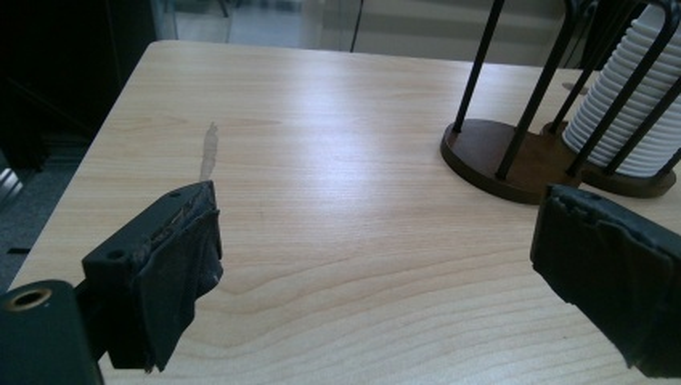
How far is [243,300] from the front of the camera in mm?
155

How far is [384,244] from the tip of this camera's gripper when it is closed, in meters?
0.085

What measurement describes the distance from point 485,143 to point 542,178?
0.168 ft

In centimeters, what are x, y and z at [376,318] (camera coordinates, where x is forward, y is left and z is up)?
(15.8, -1.6, -5.7)

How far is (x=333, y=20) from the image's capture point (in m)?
1.429

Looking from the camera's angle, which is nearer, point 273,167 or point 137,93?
point 273,167

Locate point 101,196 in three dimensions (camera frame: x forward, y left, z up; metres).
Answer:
(0.192, 0.132, -0.002)

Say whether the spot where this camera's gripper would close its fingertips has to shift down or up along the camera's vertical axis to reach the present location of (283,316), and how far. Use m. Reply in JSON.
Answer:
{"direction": "down", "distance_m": 0.047}

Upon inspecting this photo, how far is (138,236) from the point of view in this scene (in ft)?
0.217

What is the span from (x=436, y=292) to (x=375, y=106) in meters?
0.210

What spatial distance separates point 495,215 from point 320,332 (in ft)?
0.475

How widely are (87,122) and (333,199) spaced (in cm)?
130.3

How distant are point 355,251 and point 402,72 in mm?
304

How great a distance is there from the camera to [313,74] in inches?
14.84

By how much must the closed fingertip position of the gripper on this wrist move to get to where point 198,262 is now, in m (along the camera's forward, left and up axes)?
(-0.032, 0.043, -0.009)

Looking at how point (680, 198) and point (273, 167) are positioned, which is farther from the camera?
point (680, 198)

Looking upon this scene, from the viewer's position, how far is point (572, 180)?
0.259 metres

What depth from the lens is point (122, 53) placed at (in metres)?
1.112

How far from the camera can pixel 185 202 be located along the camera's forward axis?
8.1 cm

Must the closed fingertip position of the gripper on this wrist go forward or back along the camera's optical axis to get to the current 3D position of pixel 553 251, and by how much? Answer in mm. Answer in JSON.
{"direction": "back", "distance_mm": 26}

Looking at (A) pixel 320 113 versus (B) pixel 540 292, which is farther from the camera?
(A) pixel 320 113

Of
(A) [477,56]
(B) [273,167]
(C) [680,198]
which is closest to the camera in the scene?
(B) [273,167]

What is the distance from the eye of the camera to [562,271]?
8.5 centimetres

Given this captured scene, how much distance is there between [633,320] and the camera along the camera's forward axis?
6.8 cm

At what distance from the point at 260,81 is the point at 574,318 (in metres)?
0.312

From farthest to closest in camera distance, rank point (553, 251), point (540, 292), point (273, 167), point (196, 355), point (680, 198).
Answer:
point (680, 198), point (273, 167), point (540, 292), point (196, 355), point (553, 251)

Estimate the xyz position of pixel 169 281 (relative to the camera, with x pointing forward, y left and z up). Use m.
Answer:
(0.070, 0.035, -0.018)
